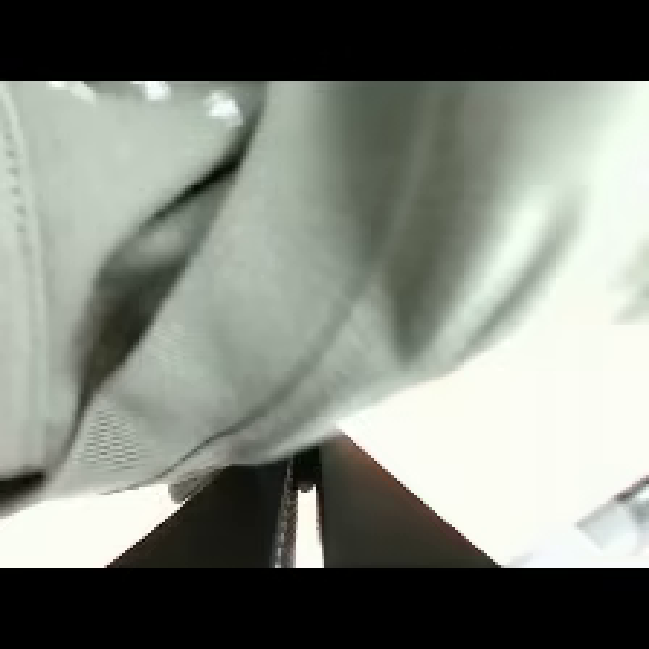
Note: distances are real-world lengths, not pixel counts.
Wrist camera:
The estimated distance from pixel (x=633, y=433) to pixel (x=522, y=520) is 80 millimetres.
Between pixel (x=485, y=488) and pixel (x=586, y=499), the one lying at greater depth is pixel (x=586, y=499).
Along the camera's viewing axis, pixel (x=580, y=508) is 377 millimetres out.
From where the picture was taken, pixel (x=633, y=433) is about 371 millimetres away.
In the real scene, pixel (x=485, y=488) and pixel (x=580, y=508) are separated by 94 millimetres, point to point.
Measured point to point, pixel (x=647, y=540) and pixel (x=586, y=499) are 71 millimetres apart.
